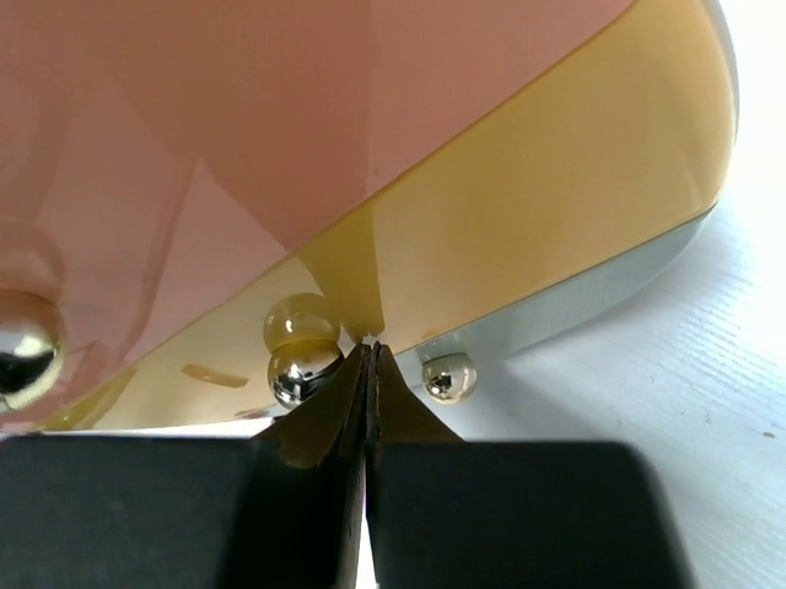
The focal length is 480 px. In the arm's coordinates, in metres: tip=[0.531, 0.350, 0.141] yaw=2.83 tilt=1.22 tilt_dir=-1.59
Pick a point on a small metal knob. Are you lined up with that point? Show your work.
Small metal knob: pixel (303, 372)
Going straight down, the gripper lands at: (429, 363)
Error right in the image ≈ -0.005 m
Error up in the image ≈ -0.007 m
Image right, in the arm's axes = (cos(yaw), sin(yaw)) = (cos(2.83), sin(2.83)) = (-0.952, 0.307)
Image up, in the arm's axes = (-sin(yaw), cos(yaw)) = (-0.307, -0.952)
Move = error right × image right + error up × image up = -0.005 × (-0.952, 0.307) + (-0.007) × (-0.307, -0.952) = (0.007, 0.005) m
New position = tip + move = (0.531, 0.350) + (0.007, 0.005) = (0.538, 0.355) m
Distance to move = √(0.007² + 0.005²) = 0.009 m
Lined up (within 0.02 m)? 0.009 < 0.02, so yes
